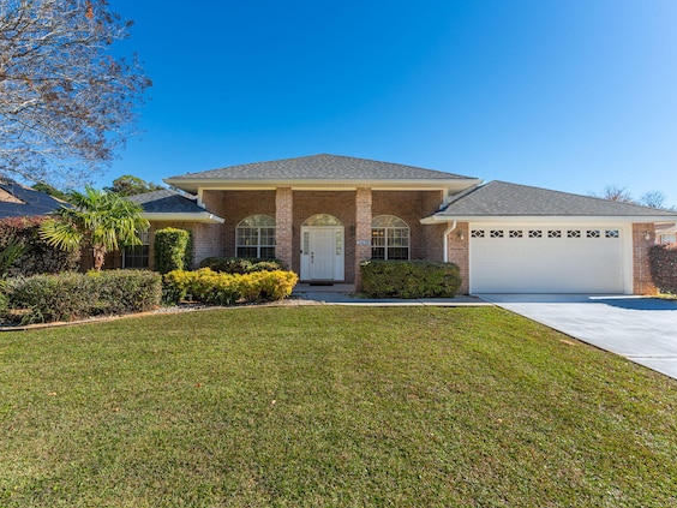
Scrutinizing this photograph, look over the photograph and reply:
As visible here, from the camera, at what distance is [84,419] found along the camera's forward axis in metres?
2.82

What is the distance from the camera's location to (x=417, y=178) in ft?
35.7

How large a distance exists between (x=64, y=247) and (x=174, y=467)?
28.5 ft

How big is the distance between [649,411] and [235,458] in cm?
410

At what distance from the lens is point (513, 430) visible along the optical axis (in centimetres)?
288

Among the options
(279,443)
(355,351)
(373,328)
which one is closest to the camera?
(279,443)

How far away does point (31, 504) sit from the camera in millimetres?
1860

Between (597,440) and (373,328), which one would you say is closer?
(597,440)

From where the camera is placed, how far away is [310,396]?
133 inches

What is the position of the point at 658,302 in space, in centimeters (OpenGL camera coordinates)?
(959, -144, -961)

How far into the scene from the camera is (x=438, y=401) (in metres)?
3.36

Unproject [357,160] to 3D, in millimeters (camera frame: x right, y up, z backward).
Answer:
(819, 4246, -13861)

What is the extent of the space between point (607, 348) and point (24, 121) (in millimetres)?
13531

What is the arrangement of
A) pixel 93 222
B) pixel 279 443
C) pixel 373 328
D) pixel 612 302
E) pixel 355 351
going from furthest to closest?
pixel 612 302
pixel 93 222
pixel 373 328
pixel 355 351
pixel 279 443

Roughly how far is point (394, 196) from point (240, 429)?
12.3m

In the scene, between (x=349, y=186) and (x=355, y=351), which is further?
(x=349, y=186)

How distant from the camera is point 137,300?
24.5 feet

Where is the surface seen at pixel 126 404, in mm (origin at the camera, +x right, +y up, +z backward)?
(-2241, -1584, -3131)

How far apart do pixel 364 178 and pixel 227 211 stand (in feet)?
21.2

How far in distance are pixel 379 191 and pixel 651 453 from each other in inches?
449

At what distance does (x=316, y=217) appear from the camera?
13.6 meters

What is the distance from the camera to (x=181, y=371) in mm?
3973

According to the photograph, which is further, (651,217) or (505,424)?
(651,217)
